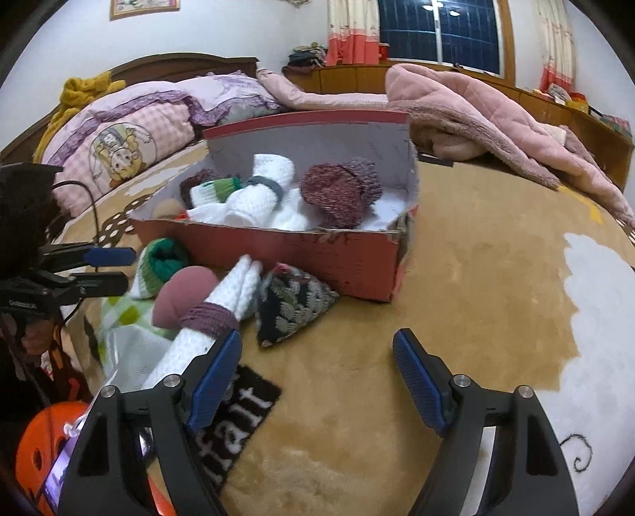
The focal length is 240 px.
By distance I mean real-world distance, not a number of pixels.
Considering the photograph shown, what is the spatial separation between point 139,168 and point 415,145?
85.1 centimetres

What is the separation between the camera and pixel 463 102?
30.5cm

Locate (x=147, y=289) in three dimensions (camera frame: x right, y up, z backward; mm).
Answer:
(-143, -19, -168)

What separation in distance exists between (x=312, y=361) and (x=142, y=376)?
110 mm

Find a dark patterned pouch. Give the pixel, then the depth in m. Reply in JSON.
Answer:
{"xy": [290, 306], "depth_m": 0.126}

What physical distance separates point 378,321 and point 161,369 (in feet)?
0.397

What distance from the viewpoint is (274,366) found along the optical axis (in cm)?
12.5

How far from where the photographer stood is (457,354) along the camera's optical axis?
0.367 ft

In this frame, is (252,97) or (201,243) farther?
(252,97)

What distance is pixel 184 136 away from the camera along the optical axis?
0.757m

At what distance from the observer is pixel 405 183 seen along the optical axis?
24.8 centimetres

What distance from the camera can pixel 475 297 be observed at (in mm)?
136

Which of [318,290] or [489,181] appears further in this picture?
[489,181]

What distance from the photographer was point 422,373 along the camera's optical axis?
7.8 centimetres

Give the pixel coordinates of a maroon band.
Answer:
(210, 330)

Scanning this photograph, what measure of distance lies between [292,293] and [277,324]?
0.064 ft

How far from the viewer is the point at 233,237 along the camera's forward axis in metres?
0.153

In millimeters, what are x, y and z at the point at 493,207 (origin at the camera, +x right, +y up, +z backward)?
(197, 66, -215)

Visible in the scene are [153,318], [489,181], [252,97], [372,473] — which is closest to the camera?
[372,473]
